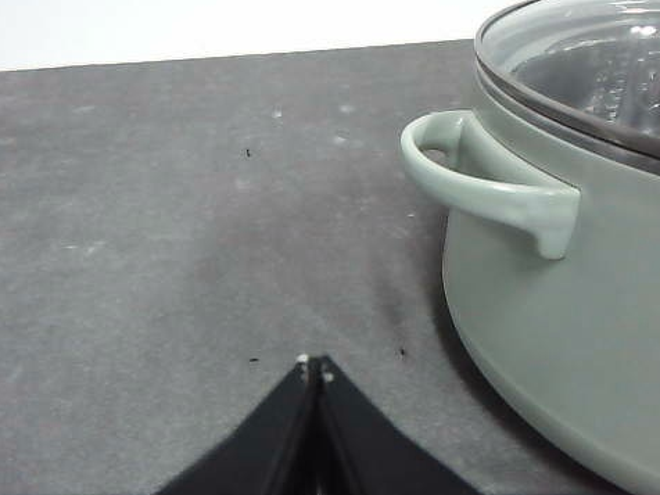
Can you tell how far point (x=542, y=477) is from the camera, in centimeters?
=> 24.8 cm
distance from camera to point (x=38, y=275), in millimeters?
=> 374 mm
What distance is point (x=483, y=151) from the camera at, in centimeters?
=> 22.8 cm
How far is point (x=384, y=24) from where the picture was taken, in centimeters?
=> 74.5 cm
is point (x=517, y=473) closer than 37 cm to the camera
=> yes
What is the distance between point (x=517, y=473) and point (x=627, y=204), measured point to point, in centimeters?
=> 12.3 cm
